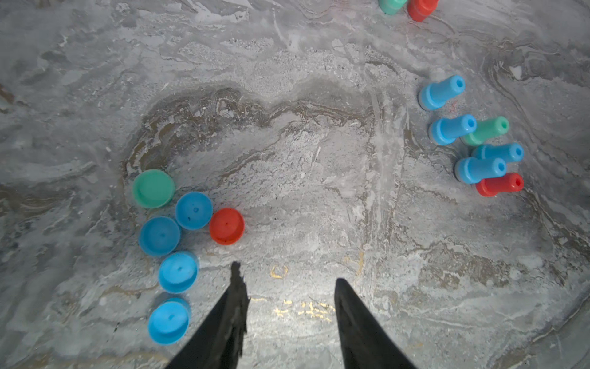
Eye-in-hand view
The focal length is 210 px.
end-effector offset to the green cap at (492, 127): Right 198mm, up 34mm, forward 137mm.
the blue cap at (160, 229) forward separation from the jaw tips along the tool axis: 55mm.
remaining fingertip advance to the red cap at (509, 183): 111mm.
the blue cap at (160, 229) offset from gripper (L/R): Left 95mm.
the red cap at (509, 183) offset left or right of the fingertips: Right 211mm.
